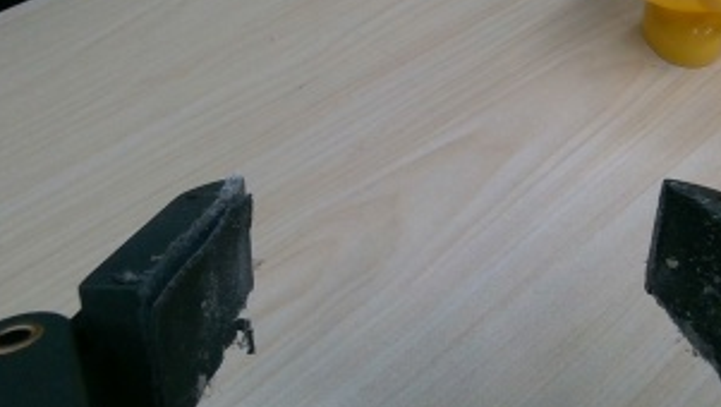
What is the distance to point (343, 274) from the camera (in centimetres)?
20.2

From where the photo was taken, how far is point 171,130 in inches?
10.89

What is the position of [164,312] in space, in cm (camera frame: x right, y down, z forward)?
(-2.5, 1.4, 6.9)

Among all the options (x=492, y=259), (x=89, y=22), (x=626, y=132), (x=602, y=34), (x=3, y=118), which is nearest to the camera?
(x=492, y=259)

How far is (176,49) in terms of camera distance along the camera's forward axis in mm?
323

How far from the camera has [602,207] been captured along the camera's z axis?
19.4cm

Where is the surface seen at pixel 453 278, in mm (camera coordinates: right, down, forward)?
(35, 28, 191)

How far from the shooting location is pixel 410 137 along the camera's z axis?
0.778 ft

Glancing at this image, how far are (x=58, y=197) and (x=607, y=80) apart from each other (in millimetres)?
269

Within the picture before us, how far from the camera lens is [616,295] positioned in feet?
0.566

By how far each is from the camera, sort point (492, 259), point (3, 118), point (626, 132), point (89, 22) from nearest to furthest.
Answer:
point (492, 259)
point (626, 132)
point (3, 118)
point (89, 22)

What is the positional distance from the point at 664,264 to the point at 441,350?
9.8 cm

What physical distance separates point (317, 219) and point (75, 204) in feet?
0.402

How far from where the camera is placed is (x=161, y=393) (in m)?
0.070

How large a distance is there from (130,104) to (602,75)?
251mm

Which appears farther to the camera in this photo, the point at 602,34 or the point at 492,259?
the point at 602,34

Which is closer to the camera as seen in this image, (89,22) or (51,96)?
(51,96)

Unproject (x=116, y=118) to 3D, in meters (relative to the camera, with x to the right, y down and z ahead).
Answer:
(-0.133, -0.047, 0.293)

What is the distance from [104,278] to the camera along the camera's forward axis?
68mm

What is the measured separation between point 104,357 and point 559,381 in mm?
137

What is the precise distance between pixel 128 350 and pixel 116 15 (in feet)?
1.182

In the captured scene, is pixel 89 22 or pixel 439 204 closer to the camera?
pixel 439 204

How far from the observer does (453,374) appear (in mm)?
171
